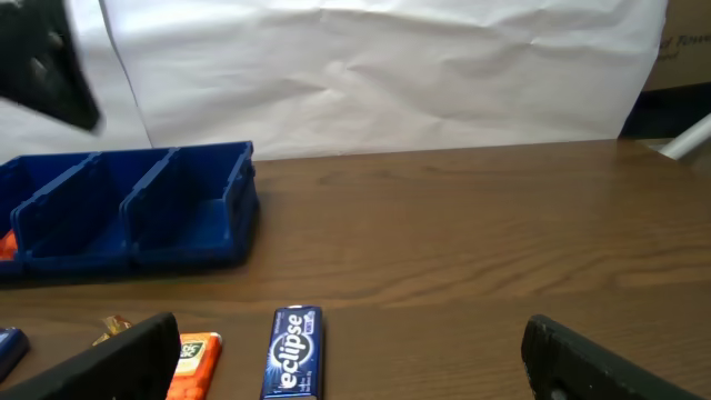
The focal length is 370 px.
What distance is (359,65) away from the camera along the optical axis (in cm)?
55.0

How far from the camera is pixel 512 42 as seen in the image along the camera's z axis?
547 mm

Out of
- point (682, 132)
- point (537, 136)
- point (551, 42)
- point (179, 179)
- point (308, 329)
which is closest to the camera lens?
point (308, 329)

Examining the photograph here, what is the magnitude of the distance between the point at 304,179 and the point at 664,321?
439 mm

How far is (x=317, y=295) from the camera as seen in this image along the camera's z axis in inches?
13.47

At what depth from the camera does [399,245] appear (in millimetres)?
403

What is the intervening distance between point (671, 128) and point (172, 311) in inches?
38.02

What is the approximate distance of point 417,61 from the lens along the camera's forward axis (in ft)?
1.813

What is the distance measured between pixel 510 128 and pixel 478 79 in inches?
4.27

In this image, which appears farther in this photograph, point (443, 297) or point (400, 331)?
point (443, 297)

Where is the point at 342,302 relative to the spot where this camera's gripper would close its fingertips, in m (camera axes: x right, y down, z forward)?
(-0.010, 0.060, 0.233)

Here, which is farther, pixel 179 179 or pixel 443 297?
pixel 179 179

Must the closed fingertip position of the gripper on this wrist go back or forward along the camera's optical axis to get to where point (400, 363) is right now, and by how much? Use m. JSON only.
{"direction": "forward", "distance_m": 0.176}

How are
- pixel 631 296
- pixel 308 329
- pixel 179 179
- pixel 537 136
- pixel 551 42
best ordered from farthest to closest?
pixel 537 136 → pixel 551 42 → pixel 179 179 → pixel 631 296 → pixel 308 329

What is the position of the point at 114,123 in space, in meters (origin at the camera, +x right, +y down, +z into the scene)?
(-0.379, -0.127, 0.575)

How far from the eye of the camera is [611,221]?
0.425 meters

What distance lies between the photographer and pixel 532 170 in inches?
21.59

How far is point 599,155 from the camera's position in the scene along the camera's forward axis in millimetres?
590

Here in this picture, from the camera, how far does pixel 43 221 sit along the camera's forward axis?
36.4cm

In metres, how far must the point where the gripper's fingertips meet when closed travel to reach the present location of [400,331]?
0.219

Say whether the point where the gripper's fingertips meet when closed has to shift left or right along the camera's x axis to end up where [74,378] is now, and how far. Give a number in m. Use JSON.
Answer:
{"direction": "left", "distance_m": 0.048}

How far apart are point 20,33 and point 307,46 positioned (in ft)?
1.249

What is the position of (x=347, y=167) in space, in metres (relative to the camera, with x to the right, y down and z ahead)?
(-0.010, -0.059, 0.588)

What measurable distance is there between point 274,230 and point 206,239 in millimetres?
79

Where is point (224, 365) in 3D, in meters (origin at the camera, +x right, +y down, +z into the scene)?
(-0.099, 0.125, 0.281)

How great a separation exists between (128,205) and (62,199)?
105 millimetres

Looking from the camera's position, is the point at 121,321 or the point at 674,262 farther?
the point at 674,262
